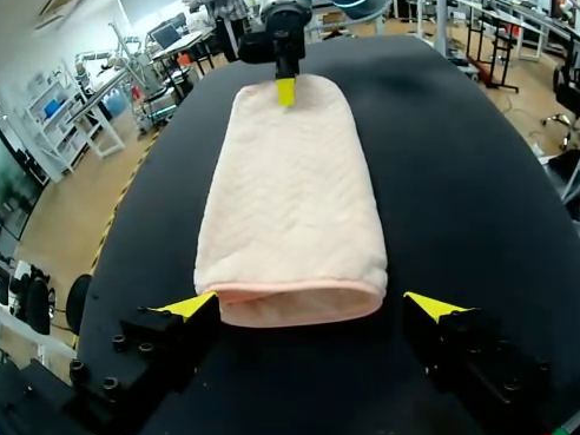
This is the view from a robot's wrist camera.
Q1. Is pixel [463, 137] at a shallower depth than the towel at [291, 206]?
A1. no

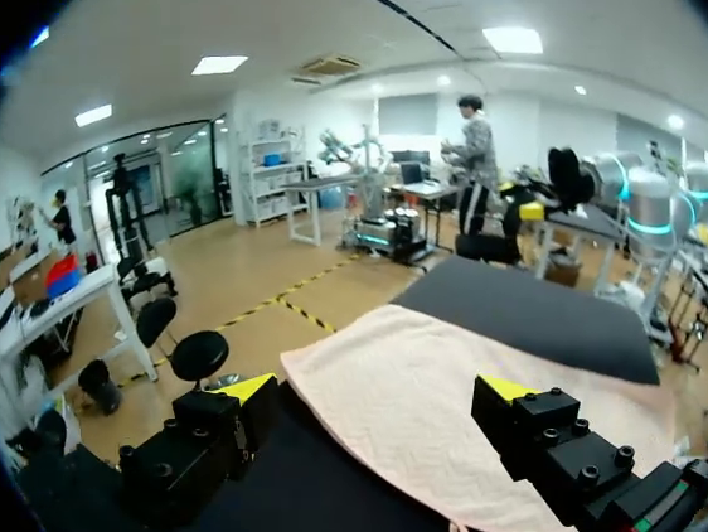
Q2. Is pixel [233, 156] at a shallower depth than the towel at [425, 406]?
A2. no

